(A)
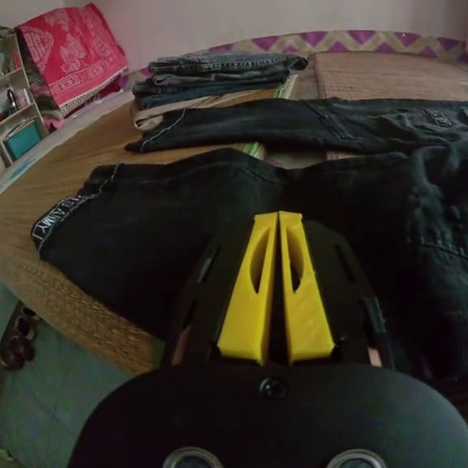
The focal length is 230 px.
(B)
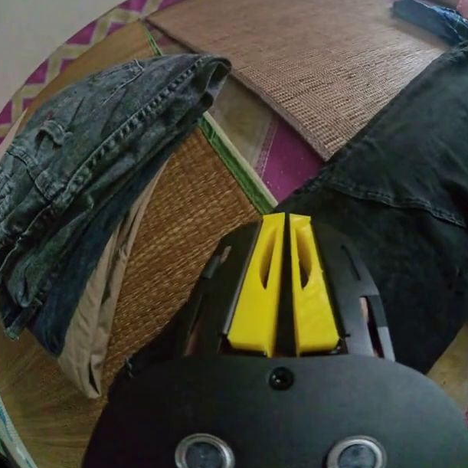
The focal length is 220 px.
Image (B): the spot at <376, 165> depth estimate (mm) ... 206
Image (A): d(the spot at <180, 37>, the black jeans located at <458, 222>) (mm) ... 2515
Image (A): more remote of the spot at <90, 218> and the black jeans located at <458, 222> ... spot at <90, 218>
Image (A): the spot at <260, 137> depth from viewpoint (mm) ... 290
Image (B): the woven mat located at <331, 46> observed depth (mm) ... 320
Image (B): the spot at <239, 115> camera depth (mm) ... 305
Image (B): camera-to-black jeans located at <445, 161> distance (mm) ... 178
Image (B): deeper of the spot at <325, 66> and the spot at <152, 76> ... spot at <325, 66>
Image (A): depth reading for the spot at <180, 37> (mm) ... 1684
